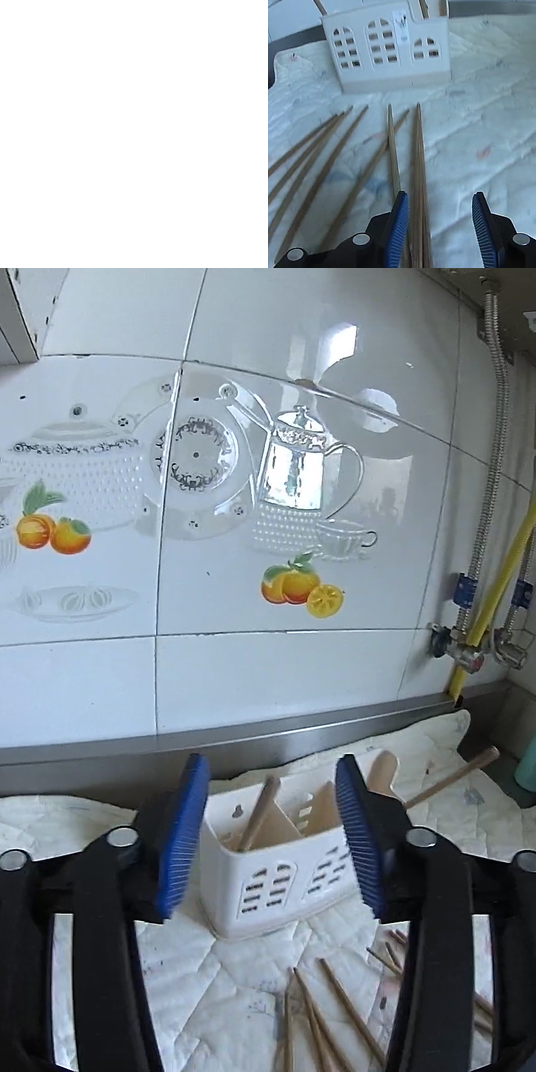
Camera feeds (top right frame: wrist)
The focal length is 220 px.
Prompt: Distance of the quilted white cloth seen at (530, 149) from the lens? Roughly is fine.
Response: 200 mm

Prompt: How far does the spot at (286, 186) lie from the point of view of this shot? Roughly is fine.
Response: 235 mm

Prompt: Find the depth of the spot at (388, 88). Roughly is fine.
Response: 355 mm

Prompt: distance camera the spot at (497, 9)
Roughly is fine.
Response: 365 mm

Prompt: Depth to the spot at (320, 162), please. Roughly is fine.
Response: 254 mm

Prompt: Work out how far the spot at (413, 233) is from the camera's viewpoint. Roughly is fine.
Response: 158 mm

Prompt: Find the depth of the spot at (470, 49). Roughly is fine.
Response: 422 mm

